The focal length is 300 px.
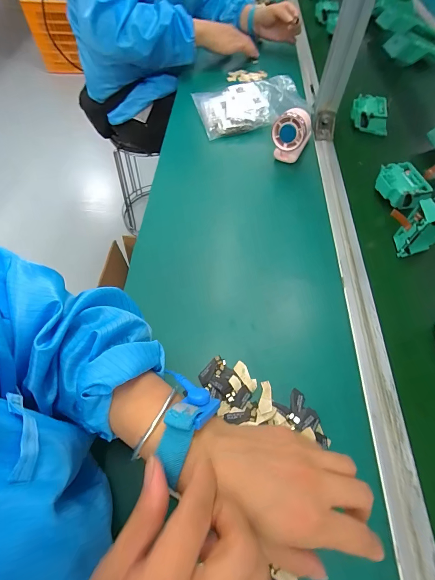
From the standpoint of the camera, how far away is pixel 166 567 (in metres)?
0.135

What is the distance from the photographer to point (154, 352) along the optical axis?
0.255 m

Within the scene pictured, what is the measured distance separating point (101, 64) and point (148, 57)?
0.672 feet

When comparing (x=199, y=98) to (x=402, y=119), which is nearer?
(x=199, y=98)

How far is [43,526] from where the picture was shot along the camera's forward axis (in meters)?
0.158

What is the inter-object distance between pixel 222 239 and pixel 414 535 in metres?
0.464

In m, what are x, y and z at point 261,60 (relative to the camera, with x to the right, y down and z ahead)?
(0.139, -0.723, 0.958)

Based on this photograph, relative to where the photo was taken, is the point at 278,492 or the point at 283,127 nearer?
the point at 278,492

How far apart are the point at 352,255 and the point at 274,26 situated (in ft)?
2.443

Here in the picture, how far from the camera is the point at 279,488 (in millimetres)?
184

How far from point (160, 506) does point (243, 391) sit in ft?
0.587

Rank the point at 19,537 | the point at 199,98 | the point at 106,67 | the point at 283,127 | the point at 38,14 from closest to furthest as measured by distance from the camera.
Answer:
the point at 19,537, the point at 283,127, the point at 199,98, the point at 106,67, the point at 38,14

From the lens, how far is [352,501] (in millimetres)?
197

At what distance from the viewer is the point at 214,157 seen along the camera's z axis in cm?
60.4

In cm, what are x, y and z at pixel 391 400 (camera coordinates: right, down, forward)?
(19.5, 12.4, 34.0)

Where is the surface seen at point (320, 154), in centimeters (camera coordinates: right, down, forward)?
(20.1, -26.5, 59.2)

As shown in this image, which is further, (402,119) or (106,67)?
(106,67)

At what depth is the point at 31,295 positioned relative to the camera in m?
0.251

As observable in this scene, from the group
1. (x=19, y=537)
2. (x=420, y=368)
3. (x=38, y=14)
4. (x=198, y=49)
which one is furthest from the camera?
(x=38, y=14)

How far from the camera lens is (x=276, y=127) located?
1.692 ft

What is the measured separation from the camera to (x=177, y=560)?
0.451ft

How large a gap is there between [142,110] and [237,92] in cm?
35.8

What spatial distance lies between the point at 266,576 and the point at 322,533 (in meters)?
0.044
